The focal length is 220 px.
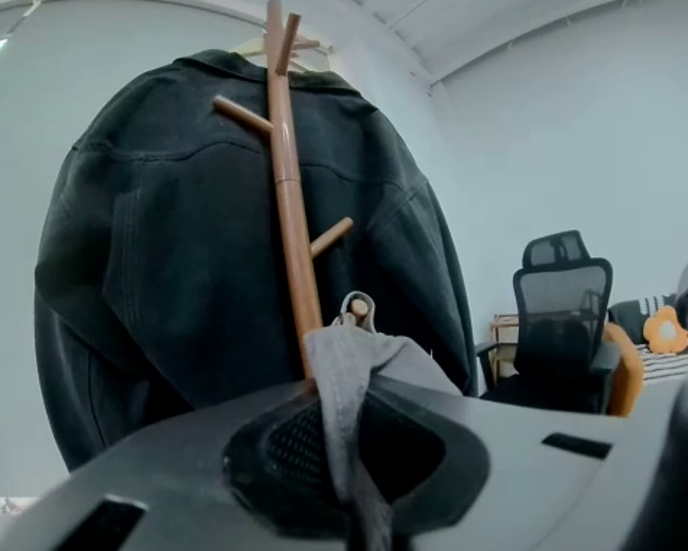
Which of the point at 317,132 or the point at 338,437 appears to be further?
the point at 317,132

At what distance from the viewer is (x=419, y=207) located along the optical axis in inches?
11.67

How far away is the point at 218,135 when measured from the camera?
212mm

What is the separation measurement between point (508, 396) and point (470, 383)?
0.846 m

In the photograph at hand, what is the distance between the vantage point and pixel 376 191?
30.4cm

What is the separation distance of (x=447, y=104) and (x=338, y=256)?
2.098 m

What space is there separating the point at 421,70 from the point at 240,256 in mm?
2278

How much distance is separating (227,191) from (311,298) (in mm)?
150

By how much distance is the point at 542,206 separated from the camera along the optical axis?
3.746 feet

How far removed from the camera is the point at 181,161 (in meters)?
0.190

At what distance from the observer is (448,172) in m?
1.345

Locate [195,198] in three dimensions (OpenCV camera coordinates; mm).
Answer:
(-151, -77, 189)

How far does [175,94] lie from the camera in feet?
0.630

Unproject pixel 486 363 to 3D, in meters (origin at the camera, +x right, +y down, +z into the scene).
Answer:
(0.730, 0.462, 0.970)

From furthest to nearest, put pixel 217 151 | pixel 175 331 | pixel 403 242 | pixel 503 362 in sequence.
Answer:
pixel 503 362 > pixel 403 242 > pixel 217 151 > pixel 175 331

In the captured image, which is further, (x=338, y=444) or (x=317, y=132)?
(x=317, y=132)

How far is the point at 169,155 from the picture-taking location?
186 millimetres

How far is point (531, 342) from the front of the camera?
0.903 meters

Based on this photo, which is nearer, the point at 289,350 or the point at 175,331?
the point at 175,331

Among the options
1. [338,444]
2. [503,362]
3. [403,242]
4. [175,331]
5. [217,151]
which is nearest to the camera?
[338,444]

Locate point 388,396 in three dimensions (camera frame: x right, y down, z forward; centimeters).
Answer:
(1.8, 5.1, 8.4)

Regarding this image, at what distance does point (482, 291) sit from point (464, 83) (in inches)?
70.57
